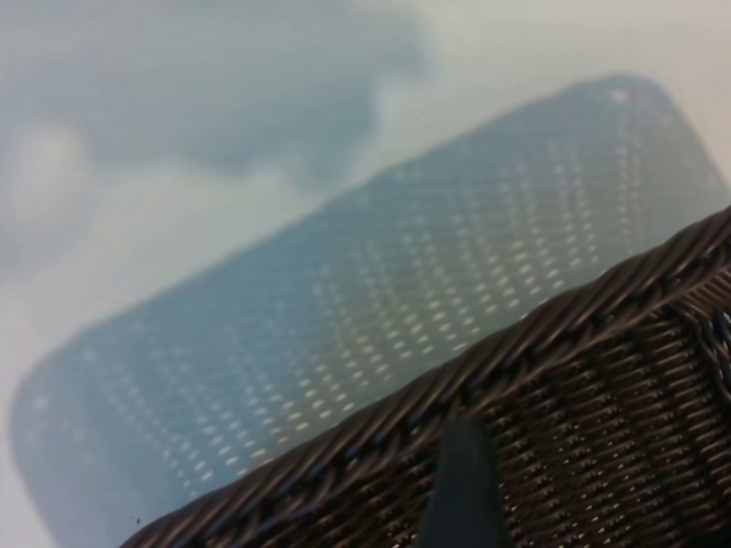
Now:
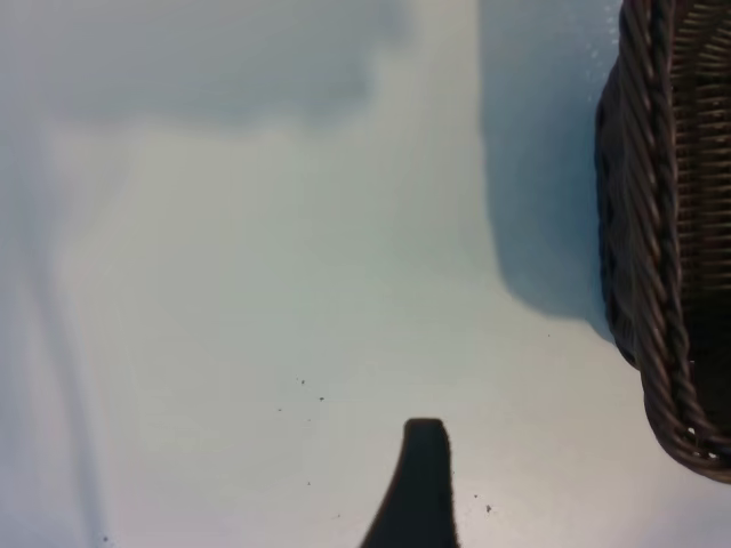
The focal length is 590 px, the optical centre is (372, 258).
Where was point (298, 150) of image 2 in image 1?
[160, 223]
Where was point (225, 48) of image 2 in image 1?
[76, 102]
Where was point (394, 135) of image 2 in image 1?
[275, 209]
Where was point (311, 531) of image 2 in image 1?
out of view
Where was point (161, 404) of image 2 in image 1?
out of view
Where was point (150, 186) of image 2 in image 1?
out of view
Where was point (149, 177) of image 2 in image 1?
out of view
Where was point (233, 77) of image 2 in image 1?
[84, 136]
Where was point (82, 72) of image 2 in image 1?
out of view
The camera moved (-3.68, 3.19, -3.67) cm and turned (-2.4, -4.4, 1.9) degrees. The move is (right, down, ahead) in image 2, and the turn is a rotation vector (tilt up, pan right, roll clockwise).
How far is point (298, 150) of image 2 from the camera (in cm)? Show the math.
Match in image 1: (160, 223)
Lens distortion: small
With the camera's turn undone = (160, 223) rotated by (2.4, 4.4, -1.9) degrees = (208, 205)
Shift in x = 208 − 298 = -90 px
Pixels from centre = 208 − 372 = -164 px
Depth = (focal length × move right − pixels from centre × move ahead) / shift = (590 × (-3.68) − (-164) × (-3.67)) / (-90) = (-2171.2 − 601.88) / (-90) = -2773.08 / (-90) = 30.8 cm
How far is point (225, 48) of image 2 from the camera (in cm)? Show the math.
Match in image 1: (76, 102)
Lens distortion: small
With the camera's turn undone = (76, 102) rotated by (2.4, 4.4, -1.9) degrees = (123, 90)
Shift in x = 123 − 225 = -102 px
Pixels from centre = 123 − 372 = -249 px
Depth = (focal length × move right − pixels from centre × move ahead) / shift = (590 × (-3.68) − (-249) × (-3.67)) / (-102) = (-2171.2 − 913.83) / (-102) = -3085.03 / (-102) = 30.2 cm
